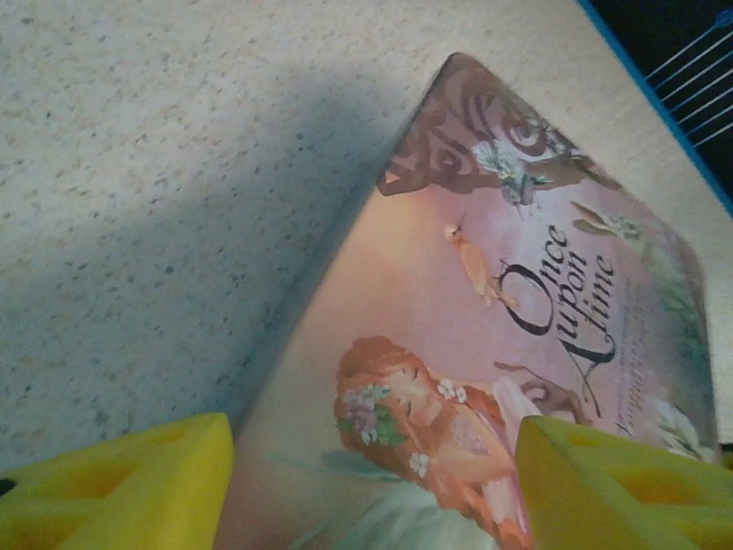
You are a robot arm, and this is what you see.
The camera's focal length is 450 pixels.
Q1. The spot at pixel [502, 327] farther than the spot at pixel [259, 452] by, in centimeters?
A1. Roughly 6.6 centimeters

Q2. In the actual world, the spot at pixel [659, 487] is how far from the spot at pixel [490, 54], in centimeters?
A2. Roughly 41.1 centimeters

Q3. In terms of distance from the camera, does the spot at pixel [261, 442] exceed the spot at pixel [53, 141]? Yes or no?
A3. No

